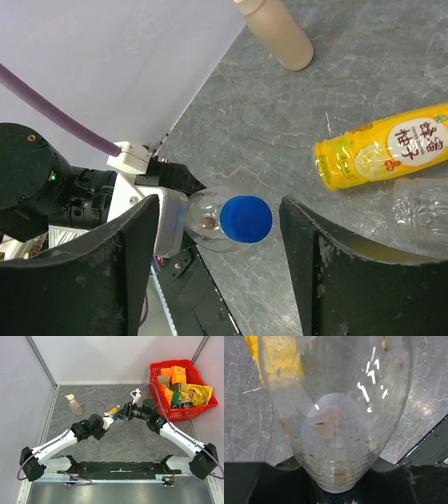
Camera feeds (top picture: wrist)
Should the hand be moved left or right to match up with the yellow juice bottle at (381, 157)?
right
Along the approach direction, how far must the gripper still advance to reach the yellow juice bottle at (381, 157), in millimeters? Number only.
117
